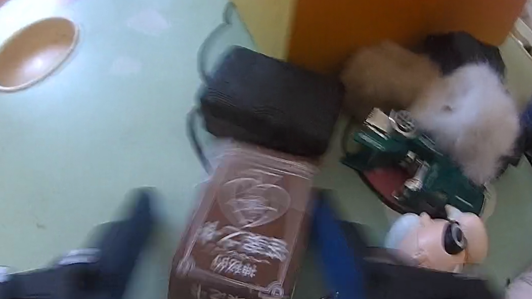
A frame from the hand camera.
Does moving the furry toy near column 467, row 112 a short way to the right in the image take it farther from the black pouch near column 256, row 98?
Yes.
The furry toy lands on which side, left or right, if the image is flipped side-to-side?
Left.
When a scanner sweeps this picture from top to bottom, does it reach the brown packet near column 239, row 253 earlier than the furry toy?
No.
